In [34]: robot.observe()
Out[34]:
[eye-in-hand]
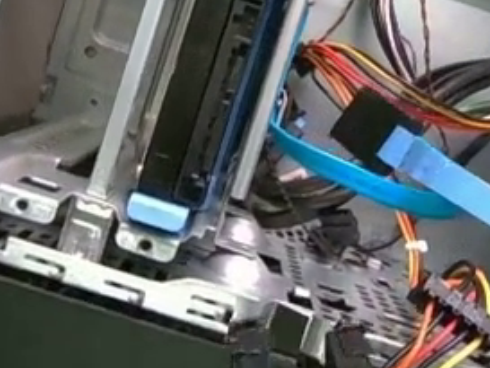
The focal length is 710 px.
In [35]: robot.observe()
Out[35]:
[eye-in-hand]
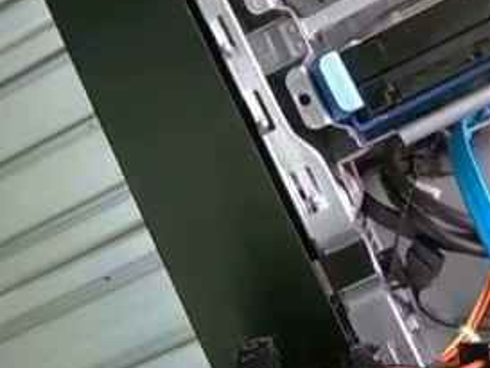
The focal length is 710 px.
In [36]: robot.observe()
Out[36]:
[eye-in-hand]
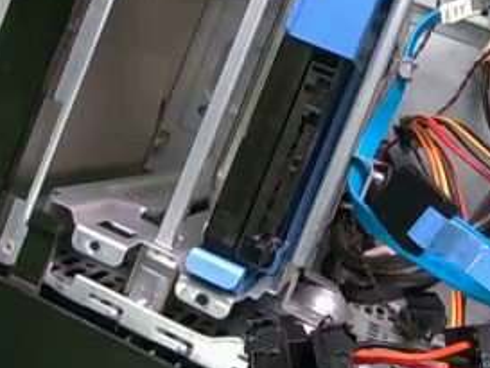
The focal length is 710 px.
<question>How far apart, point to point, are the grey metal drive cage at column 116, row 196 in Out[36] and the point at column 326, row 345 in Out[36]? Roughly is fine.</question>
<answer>13 centimeters</answer>
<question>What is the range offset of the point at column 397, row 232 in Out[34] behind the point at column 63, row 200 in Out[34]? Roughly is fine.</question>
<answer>15 centimeters</answer>
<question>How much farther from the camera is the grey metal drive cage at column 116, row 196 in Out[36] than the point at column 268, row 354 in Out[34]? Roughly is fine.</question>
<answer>11 centimeters</answer>
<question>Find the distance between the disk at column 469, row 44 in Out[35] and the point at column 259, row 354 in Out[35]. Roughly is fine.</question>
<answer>10 centimeters</answer>
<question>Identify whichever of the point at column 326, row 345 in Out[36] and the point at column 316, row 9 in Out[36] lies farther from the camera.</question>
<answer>the point at column 316, row 9 in Out[36]</answer>
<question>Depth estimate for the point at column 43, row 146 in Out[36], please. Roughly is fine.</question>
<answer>21 centimeters</answer>
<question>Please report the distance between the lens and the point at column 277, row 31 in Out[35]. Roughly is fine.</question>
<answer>19 centimeters</answer>
